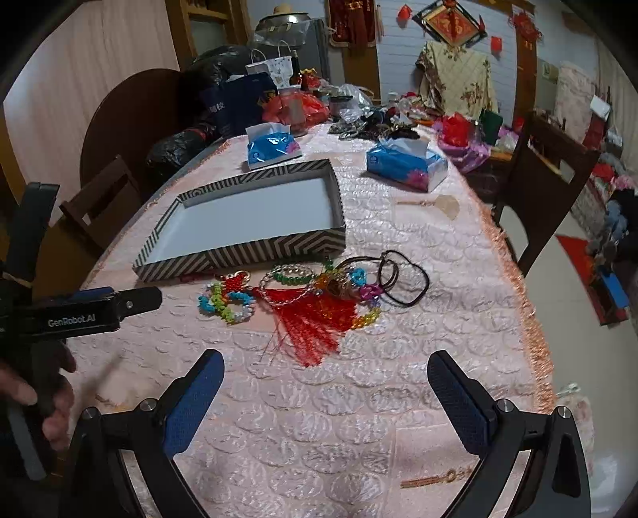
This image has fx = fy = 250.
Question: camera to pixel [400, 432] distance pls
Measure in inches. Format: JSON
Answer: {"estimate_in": 6.5}

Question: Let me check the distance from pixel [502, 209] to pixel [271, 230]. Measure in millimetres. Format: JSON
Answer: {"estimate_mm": 951}

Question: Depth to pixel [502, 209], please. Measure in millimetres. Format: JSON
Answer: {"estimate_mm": 777}

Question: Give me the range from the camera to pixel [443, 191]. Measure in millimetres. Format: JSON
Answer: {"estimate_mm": 378}

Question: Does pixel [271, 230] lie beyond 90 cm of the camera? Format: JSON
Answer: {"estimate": false}

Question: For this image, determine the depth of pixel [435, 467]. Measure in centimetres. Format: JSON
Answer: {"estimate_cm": 13.9}

